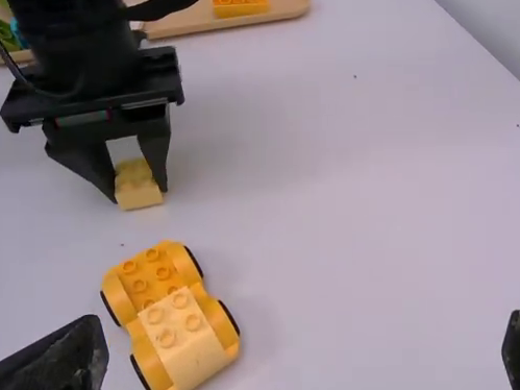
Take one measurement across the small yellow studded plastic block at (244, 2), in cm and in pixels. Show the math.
True span ≈ 6.3 cm
Opposite edges: (213, 6), (267, 0)
Span in the image = sqrt((267 - 213)^2 + (6 - 0)^2) = 54 px
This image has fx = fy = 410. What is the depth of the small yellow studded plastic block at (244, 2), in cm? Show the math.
Depth = focal length * true span / span in the image = 410 * 6.3 / 54 = 47.8 cm
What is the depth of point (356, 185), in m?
0.352
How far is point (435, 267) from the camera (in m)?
0.310
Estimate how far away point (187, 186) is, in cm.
33.9
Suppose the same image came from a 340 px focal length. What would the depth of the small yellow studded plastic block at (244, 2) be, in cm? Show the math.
Depth = focal length * true span / span in the image = 340 * 6.3 / 54 = 39.7 cm
